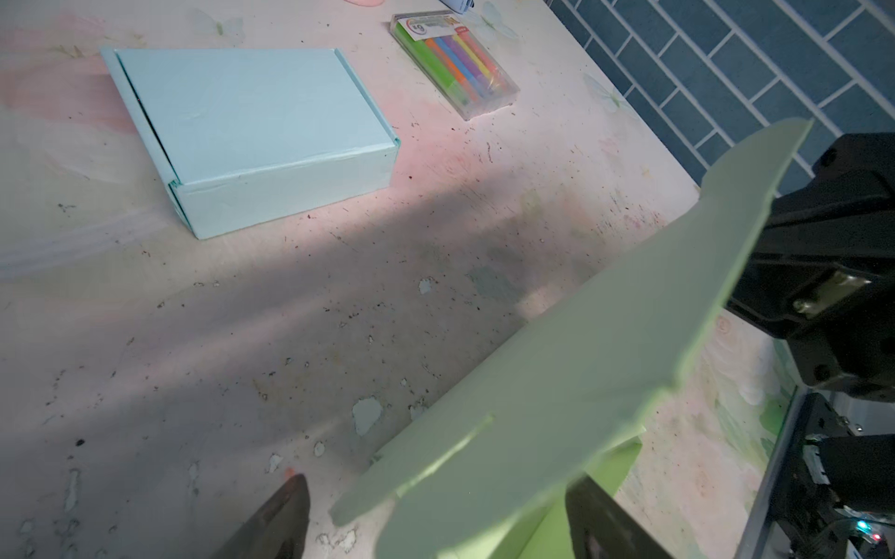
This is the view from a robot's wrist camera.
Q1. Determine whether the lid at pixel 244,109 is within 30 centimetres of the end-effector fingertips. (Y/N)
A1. Y

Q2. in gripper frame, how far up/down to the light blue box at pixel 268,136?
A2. 8.8 centimetres up

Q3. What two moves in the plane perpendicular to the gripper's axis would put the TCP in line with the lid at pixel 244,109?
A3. 12.3 centimetres left; 10.3 centimetres up

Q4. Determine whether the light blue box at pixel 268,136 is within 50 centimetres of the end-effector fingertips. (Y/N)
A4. Y

